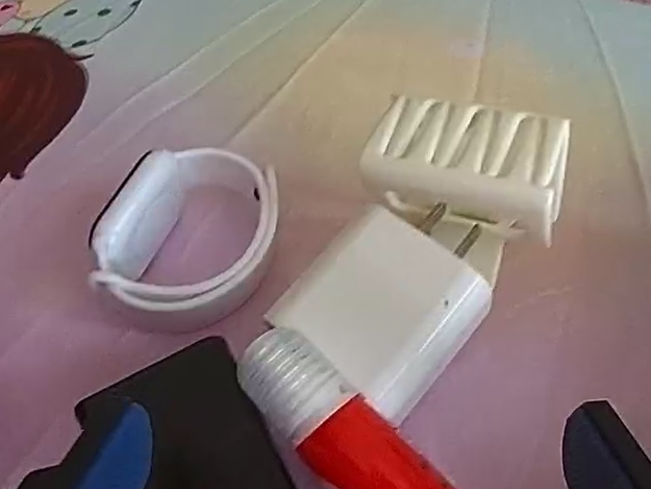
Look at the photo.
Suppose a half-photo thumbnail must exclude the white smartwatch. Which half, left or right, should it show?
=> right
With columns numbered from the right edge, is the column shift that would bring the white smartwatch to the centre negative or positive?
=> negative
